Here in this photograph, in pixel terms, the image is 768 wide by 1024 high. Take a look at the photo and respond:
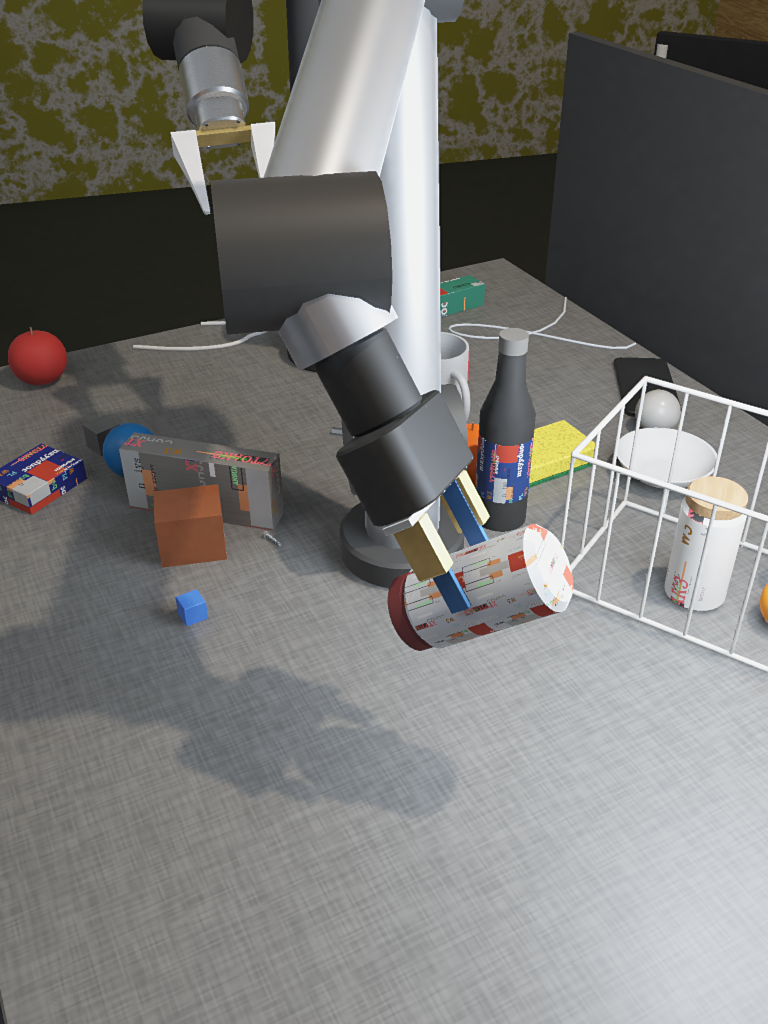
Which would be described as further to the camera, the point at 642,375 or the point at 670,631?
the point at 642,375

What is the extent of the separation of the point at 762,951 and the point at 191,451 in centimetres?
73.8

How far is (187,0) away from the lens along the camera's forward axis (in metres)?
1.093

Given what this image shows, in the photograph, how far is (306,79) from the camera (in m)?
0.728

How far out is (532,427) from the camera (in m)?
1.071

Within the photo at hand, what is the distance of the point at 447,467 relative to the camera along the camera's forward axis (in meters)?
0.712

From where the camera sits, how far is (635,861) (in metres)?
0.793

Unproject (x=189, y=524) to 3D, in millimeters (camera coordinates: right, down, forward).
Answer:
(-206, 13, 1063)

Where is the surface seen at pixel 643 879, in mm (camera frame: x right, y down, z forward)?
(202, 286, 780)

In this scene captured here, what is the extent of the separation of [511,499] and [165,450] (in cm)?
39.0

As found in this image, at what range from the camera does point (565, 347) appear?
1.499 metres

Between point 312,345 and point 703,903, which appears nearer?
point 312,345

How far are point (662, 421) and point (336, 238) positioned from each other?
729 mm

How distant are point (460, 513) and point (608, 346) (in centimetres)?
81.4

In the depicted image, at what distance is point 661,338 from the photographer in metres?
1.615

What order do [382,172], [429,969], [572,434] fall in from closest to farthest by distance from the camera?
[429,969] → [382,172] → [572,434]

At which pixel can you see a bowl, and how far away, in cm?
[660,455], 125.2 cm

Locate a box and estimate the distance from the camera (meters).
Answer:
[205, 466], 1.111 meters

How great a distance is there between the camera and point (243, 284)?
65.0cm
